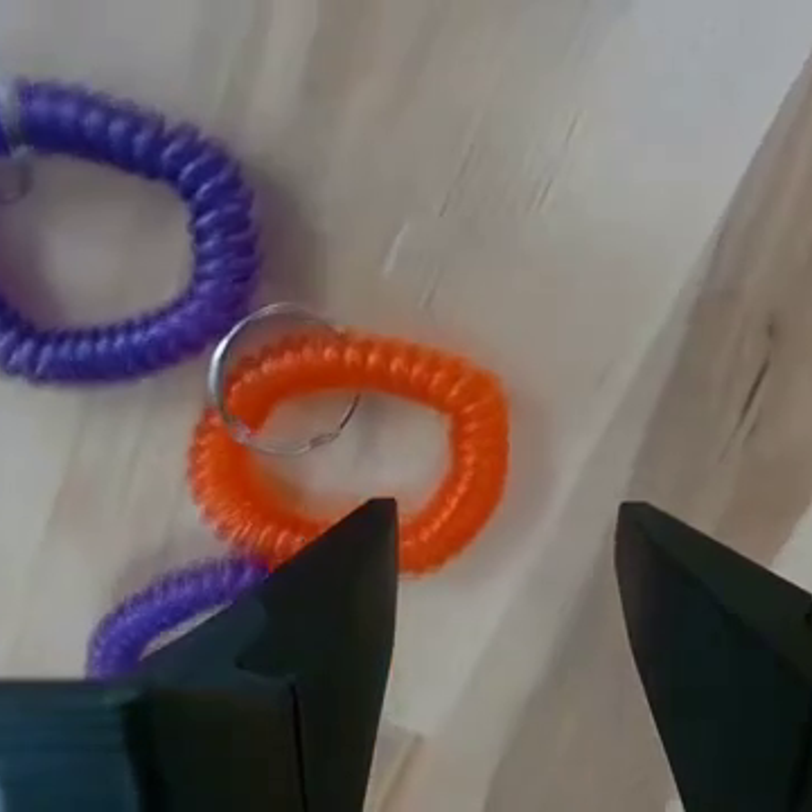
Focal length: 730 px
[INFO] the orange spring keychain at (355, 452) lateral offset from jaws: Left: 2.8 cm.
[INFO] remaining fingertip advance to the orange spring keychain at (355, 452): 2.6 cm.
